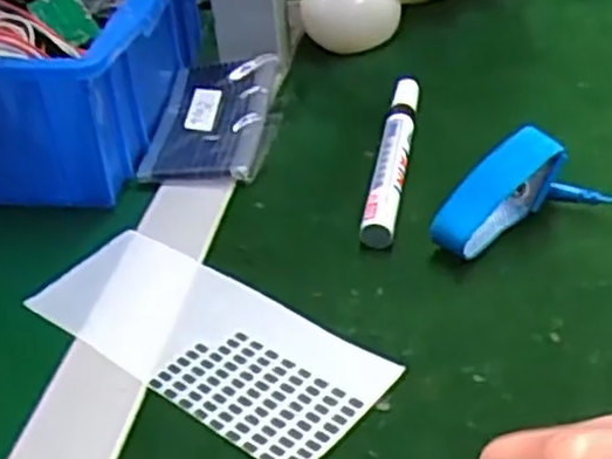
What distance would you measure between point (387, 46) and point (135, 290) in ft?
0.856

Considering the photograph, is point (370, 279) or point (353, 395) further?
point (370, 279)

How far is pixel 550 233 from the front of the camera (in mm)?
388

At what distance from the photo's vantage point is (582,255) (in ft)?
1.235

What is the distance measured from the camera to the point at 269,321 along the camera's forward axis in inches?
13.85

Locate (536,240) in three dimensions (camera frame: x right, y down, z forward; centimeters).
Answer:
(10.4, 0.5, 38.7)

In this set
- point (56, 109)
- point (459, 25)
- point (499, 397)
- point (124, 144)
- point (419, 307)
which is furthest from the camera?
point (459, 25)

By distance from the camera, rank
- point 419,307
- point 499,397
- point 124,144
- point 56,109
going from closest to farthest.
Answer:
1. point 499,397
2. point 419,307
3. point 56,109
4. point 124,144

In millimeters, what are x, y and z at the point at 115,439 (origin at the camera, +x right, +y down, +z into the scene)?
(-70, 77, 310)

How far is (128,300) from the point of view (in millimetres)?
364

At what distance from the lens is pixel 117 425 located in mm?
313

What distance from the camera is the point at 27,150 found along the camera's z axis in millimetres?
418

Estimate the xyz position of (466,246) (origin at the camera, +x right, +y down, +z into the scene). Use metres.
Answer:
(0.068, 0.007, 0.366)

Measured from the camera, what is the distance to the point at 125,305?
36.2 centimetres

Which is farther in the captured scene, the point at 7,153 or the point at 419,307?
the point at 7,153

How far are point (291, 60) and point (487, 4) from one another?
16.5cm

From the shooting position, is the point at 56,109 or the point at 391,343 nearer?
the point at 391,343

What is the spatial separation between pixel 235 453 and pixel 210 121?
8.95 inches

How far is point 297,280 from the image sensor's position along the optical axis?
1.227ft

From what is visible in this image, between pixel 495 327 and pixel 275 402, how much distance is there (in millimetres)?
94

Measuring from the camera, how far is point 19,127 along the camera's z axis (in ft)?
1.343

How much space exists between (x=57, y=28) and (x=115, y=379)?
0.204m

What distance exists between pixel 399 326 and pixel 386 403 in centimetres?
4.3
